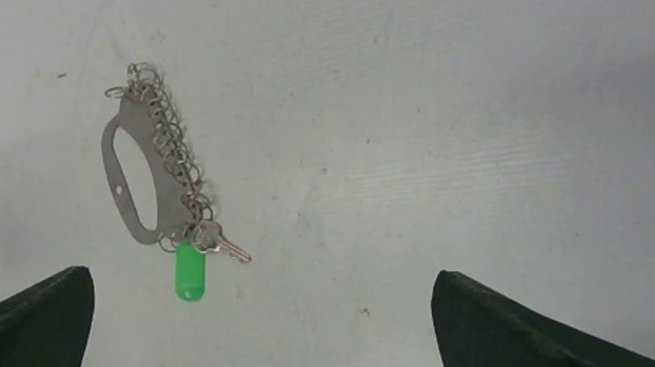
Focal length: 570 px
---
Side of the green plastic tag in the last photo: left.
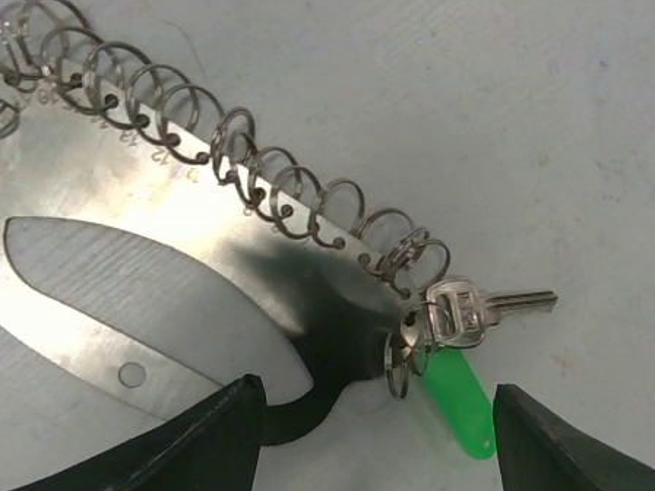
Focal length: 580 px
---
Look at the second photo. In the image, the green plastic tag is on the right.
